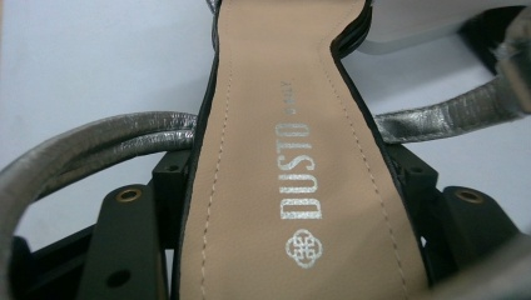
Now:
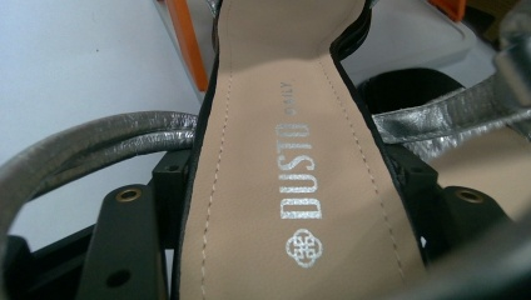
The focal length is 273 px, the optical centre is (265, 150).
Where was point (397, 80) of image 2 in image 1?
[502, 14]
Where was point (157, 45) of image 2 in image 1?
out of view
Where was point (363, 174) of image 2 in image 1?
moved
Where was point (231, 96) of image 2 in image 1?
moved
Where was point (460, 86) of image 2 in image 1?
out of view
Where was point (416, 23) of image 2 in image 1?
out of view
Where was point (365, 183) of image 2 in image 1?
moved
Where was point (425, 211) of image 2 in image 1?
on the gripper
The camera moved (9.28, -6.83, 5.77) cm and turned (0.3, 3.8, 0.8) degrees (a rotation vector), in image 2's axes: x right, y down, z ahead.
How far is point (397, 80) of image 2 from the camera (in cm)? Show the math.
Same point in image 1: (502, 14)
Lens distortion: small
Without the rotation = (502, 14) rotated by (-0.3, -3.8, -0.8) degrees = (470, 20)
Disparity in x = 470 − 397 = 73 px
Pixels from centre = 470 − 265 = 205 px
Depth = (focal length × move right − pixels from centre × move ahead) / disparity = (273 × 9.28 − 205 × 5.77) / 73 = (2533.44 − 1182.85) / 73 = 1350.59 / 73 = 18.5 cm
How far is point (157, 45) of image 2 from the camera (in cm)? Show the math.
Same point in image 1: out of view, so can't triangulate
Depth by eye ≈ 20.7 cm
